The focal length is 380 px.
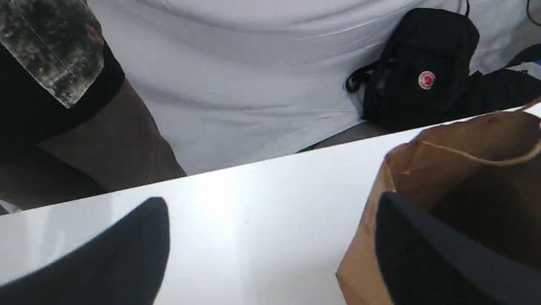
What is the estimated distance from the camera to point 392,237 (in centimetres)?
10.7

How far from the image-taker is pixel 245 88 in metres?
1.40

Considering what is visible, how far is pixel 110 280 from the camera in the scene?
0.08m

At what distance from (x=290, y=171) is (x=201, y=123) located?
86.9 cm

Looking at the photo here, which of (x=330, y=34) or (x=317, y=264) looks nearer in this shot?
(x=317, y=264)

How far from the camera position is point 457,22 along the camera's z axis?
1231 mm

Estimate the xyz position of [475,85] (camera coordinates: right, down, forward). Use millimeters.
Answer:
(702, -151, 1288)

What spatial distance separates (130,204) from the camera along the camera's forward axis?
601 mm

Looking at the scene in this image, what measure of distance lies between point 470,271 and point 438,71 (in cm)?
131.0

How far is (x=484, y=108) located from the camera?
48.56 inches

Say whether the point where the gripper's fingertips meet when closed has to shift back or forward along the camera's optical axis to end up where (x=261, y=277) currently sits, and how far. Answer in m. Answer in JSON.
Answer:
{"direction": "forward", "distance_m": 0.404}

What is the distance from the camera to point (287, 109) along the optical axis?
57.54 inches

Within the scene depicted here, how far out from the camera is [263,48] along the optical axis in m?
1.28

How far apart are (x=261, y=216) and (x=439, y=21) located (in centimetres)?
99.6

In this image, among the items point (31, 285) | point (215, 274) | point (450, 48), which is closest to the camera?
point (31, 285)

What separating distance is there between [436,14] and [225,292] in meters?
1.12

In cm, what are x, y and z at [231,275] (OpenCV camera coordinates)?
(-4.8, 20.1, 53.0)

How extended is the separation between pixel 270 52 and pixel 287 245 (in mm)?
872

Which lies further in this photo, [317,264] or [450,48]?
[450,48]

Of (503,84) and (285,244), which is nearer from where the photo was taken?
(285,244)

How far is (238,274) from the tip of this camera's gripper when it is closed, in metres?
0.44

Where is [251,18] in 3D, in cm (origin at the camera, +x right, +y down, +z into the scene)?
(-4.3, -33.2, 113.4)

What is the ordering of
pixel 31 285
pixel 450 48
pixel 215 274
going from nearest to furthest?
pixel 31 285
pixel 215 274
pixel 450 48

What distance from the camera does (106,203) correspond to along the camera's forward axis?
0.60 m

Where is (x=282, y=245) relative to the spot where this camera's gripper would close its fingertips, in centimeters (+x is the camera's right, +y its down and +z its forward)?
(2.2, 13.5, 42.8)

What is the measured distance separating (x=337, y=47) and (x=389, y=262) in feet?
4.28

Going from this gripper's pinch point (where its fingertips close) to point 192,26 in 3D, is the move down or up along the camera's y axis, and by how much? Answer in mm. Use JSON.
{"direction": "up", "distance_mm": 343}
